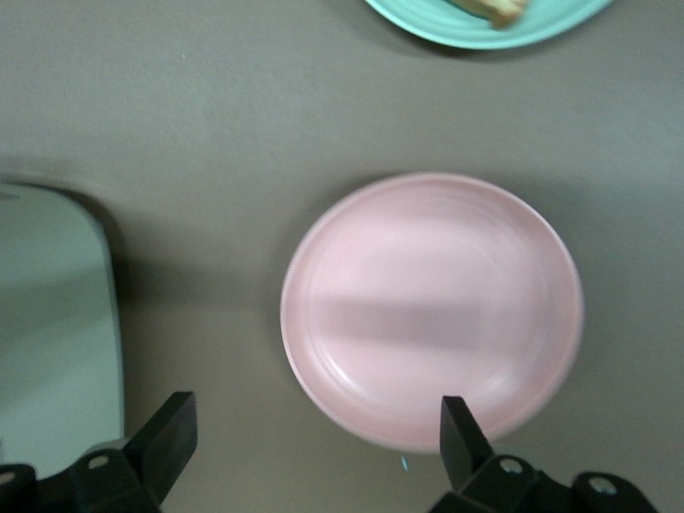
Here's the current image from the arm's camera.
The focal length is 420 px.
> Could you tell me the side and height adjustment to line the gripper up with the round matte pink plate at 431,288 in mm?
70 mm to the right and 32 mm up
> gripper-frame offset to the light blue plate at 435,20 in mm?
62 mm to the right, 193 mm up and 89 mm forward
> From the fingertips, how far forward (along the gripper axis) is the round matte pink plate at 431,288 in mm?
131 mm
